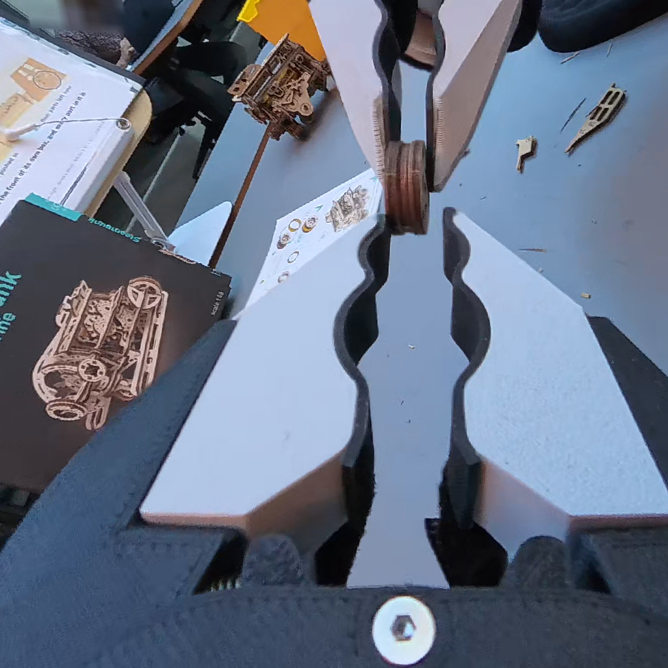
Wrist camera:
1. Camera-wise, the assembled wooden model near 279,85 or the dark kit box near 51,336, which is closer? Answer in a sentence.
The nearer to the camera, of the assembled wooden model near 279,85 and the dark kit box near 51,336, is the dark kit box.
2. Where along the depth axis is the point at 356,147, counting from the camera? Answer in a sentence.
In this image, the depth of the point at 356,147 is roughly 46.5 centimeters.
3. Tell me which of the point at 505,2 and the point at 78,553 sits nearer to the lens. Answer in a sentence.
In this photo, of the point at 505,2 and the point at 78,553, the one closer to the camera is the point at 78,553.
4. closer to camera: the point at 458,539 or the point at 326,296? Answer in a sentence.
Between the point at 458,539 and the point at 326,296, the lens is nearest to the point at 326,296.
